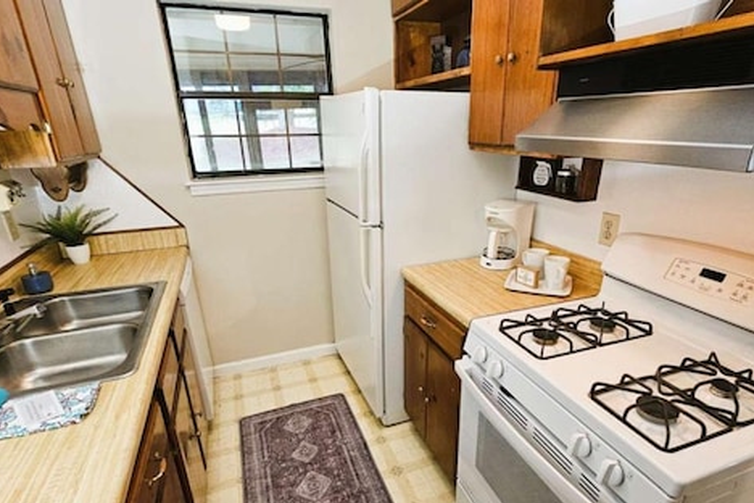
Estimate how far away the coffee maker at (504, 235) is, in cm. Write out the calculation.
Edges: (507, 199), (507, 269)
Actual span: about 32.0 cm
Span in the image = 269 - 199 = 70 px
Focal length: about 430 px
Depth = focal length * actual span / span in the image = 430 * 32.0 / 70 = 196.6 cm
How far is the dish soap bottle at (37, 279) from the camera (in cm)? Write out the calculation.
Edges: (20, 280), (53, 280)
Actual span: about 13.3 cm
Span in the image = 53 - 20 = 33 px
Depth = focal length * actual span / span in the image = 430 * 13.3 / 33 = 173.3 cm
